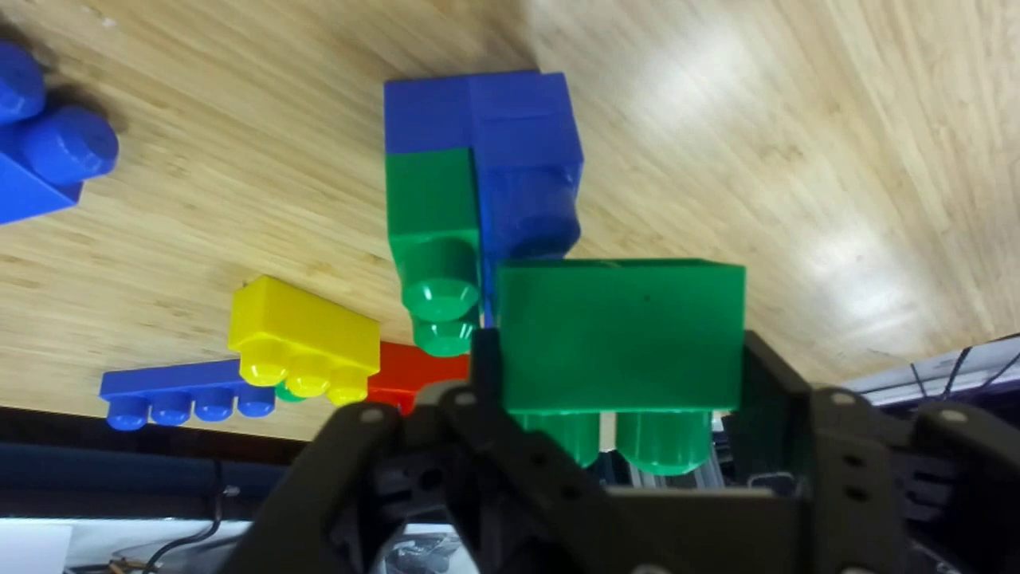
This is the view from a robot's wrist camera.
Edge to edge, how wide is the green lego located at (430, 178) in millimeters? 30mm
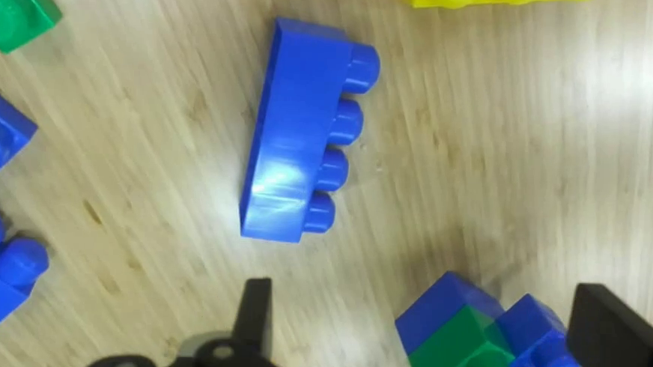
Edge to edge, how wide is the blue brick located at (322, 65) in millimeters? 55mm
